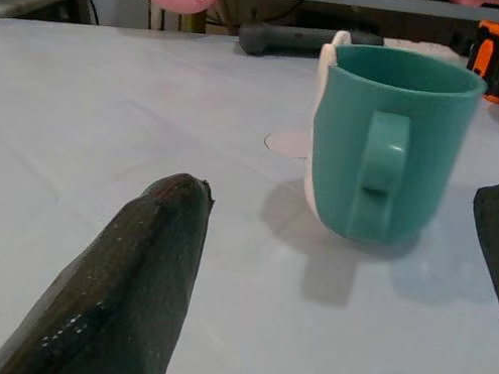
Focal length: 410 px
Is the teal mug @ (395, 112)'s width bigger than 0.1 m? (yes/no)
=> No.
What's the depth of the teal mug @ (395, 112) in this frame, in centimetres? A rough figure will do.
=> 18 cm.
